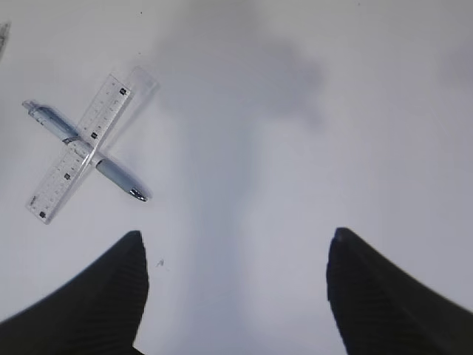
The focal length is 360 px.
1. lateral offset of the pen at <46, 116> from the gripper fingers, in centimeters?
Left 17.1cm.
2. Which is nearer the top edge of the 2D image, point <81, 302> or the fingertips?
The fingertips.
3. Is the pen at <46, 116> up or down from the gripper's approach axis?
Down.
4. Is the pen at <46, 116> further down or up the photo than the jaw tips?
Up.
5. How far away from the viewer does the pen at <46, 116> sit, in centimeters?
34.2cm.
